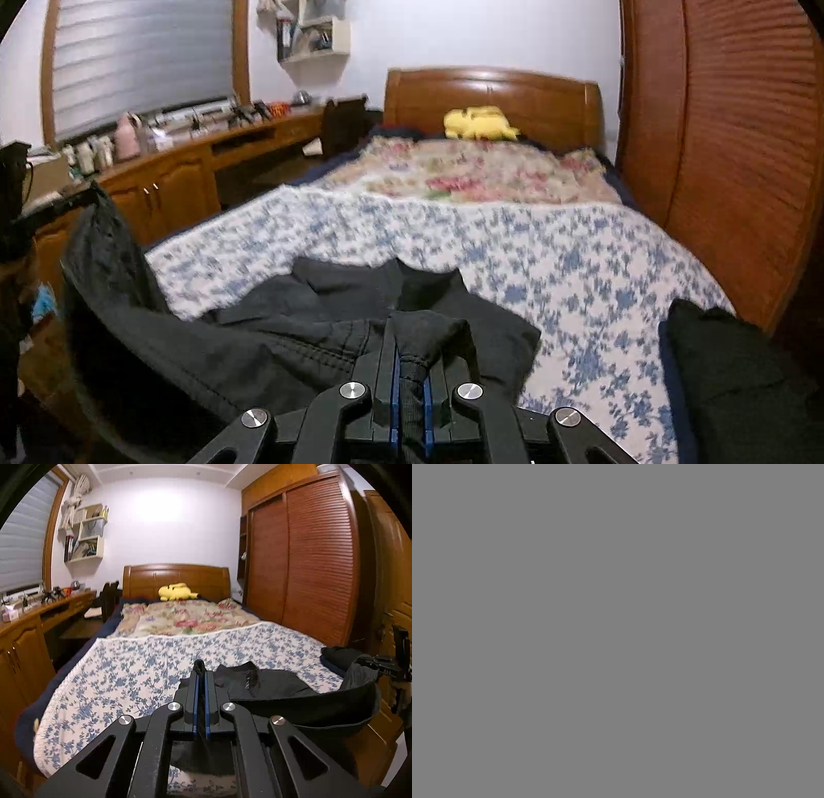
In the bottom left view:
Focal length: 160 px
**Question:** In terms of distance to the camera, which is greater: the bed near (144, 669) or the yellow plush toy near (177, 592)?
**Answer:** the yellow plush toy

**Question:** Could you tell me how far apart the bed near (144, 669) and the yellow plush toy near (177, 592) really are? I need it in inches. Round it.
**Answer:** about 52 inches

